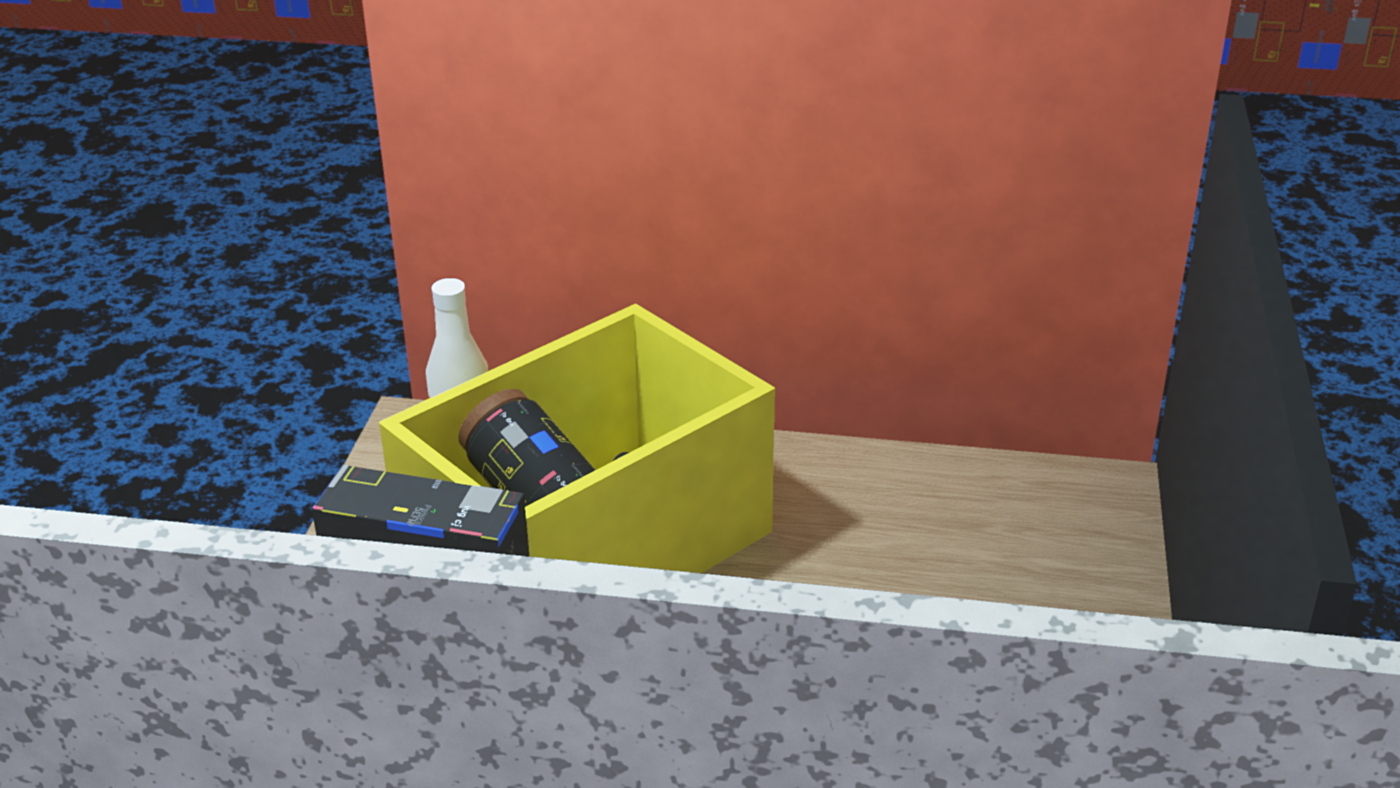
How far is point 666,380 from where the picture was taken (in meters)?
1.696

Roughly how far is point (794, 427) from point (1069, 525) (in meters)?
0.388

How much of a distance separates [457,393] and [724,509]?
0.887 ft

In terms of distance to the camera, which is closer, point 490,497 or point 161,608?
point 161,608

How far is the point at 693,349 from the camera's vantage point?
64.54 inches

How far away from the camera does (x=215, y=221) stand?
3.801 m

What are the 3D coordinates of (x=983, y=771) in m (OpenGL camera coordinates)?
(0.127, -0.169, -0.771)

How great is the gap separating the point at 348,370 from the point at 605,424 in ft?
5.505

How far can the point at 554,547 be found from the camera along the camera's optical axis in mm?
1470

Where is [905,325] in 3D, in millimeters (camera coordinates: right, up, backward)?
(222, 74, -1864)

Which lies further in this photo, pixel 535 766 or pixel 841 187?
pixel 841 187

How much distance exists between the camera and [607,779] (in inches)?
32.01

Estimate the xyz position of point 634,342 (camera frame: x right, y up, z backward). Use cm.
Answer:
(-6.5, 5.1, -171.2)

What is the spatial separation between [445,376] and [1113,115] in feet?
2.296

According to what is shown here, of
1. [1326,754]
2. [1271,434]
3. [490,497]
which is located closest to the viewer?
[1326,754]

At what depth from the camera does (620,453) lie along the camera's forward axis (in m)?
1.703

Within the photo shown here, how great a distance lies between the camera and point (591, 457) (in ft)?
5.718

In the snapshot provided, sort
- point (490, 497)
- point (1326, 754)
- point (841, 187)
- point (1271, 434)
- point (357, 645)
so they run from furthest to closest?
point (841, 187)
point (490, 497)
point (1271, 434)
point (357, 645)
point (1326, 754)

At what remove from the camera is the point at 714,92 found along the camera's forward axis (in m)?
1.745

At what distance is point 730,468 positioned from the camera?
5.220 feet

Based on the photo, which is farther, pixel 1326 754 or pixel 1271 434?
pixel 1271 434

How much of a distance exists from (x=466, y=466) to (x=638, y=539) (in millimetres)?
195

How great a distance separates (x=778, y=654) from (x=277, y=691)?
244mm
